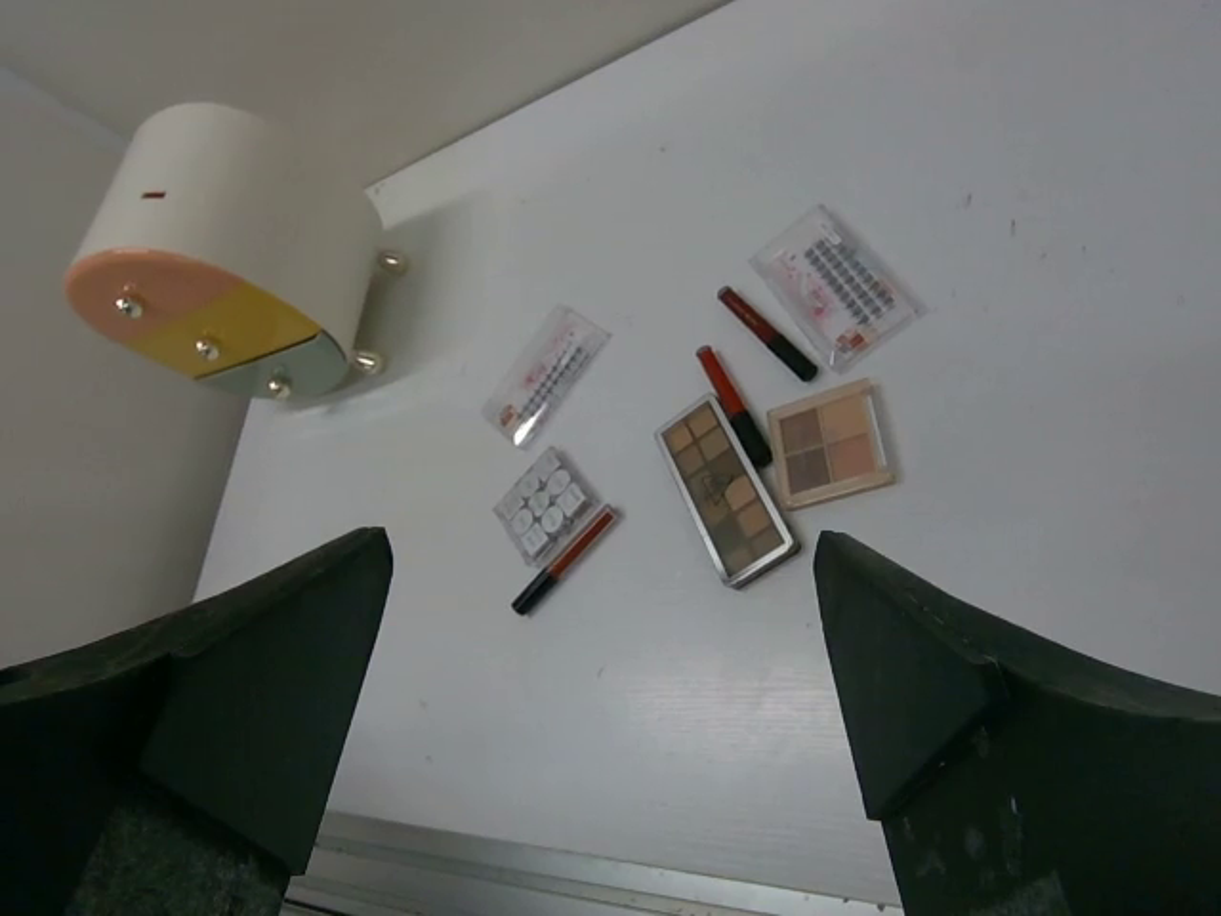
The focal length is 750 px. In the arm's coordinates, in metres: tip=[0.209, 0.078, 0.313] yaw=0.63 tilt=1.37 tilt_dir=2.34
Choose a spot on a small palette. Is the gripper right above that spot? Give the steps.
Small palette: pixel (825, 434)
Spot straight below the gripper: (955, 710)
Error right in the image ≈ -0.045 m
Error up in the image ≈ 0.165 m
Image right, in the arm's axes = (cos(yaw), sin(yaw)) = (cos(0.63), sin(0.63)) = (0.808, 0.589)
Image up, in the arm's axes = (-sin(yaw), cos(yaw)) = (-0.589, 0.808)
Move = error right × image right + error up × image up = -0.045 × (0.808, 0.589) + 0.165 × (-0.589, 0.808) = (-0.134, 0.107) m
New position = tip + move = (0.209, 0.078) + (-0.134, 0.107) = (0.075, 0.185) m
Distance to move = √((-0.134)² + 0.107²) = 0.171 m
Lined up (within 0.02 m)? 0.171 ≥ 0.02, so no
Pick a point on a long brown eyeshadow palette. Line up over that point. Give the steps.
Long brown eyeshadow palette: pixel (739, 523)
Spot straight below the gripper: (955, 710)
Error right in the image ≈ -0.107 m
Error up in the image ≈ 0.119 m
Image right, in the arm's axes = (cos(yaw), sin(yaw)) = (cos(0.63), sin(0.63)) = (0.808, 0.589)
Image up, in the arm's axes = (-sin(yaw), cos(yaw)) = (-0.589, 0.808)
Move = error right × image right + error up × image up = -0.107 × (0.808, 0.589) + 0.119 × (-0.589, 0.808) = (-0.157, 0.033) m
New position = tip + move = (0.209, 0.078) + (-0.157, 0.033) = (0.052, 0.111) m
Distance to move = √((-0.157)² + 0.033²) = 0.160 m
Already lined up (within 0.02 m)? 0.160 ≥ 0.02, so no
